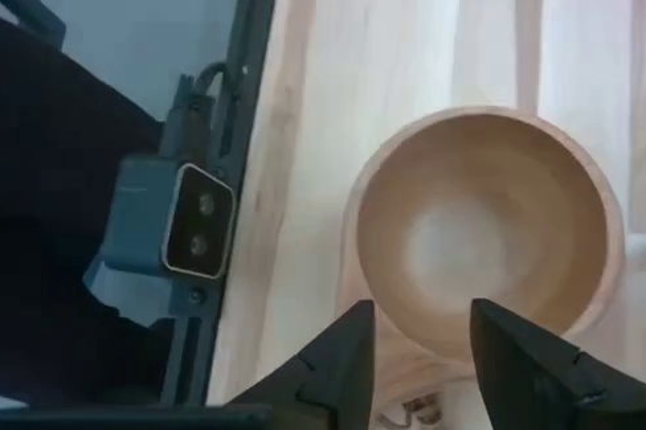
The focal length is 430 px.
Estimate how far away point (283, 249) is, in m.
0.210
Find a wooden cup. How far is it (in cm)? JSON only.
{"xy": [483, 213], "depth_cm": 18.7}
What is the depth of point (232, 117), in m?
0.223
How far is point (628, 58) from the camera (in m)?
0.212
